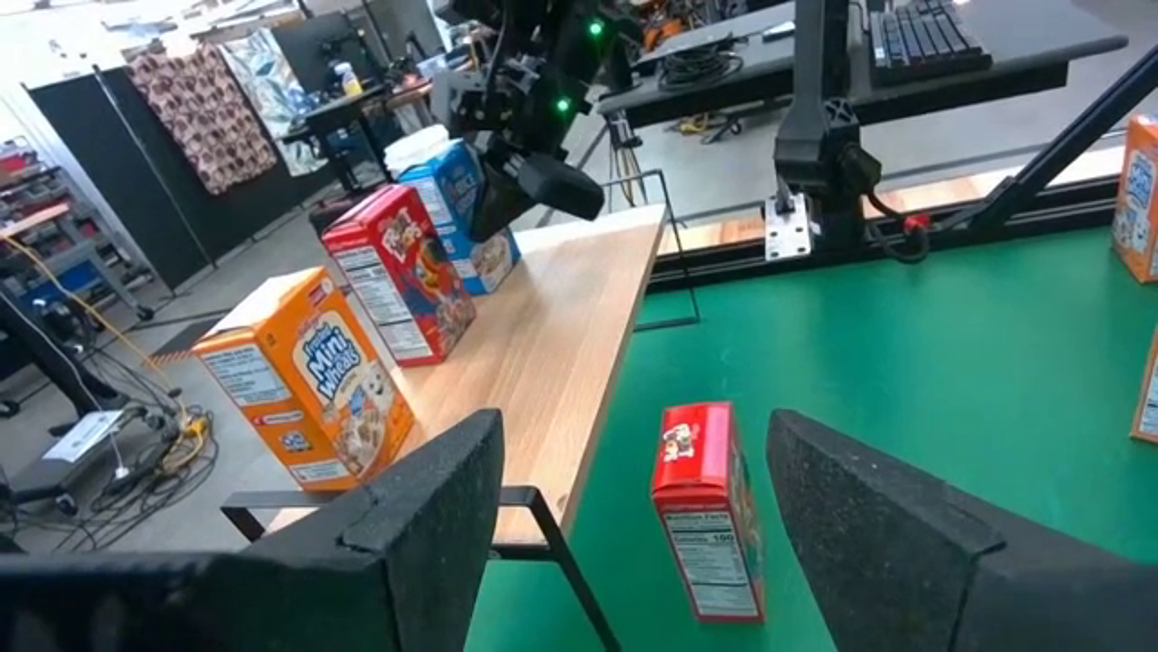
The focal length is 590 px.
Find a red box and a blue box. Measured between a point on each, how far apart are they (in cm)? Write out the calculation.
Red box: at (384, 243), depth ≈ 41.3 cm
Blue box: at (444, 178), depth ≈ 49.0 cm
Offset in the image plane ≈ 7.0 cm
Depth offset = 49.0 − 41.3 = 7.7 cm
Distance = √(offset in the image plane² + depth offset²) = √(7.0² + 7.7²) = 10.4 cm
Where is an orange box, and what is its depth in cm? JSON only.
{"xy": [1131, 191], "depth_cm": 49.4}
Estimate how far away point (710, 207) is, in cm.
299.1
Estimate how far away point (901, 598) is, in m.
0.069
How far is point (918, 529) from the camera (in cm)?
6.5
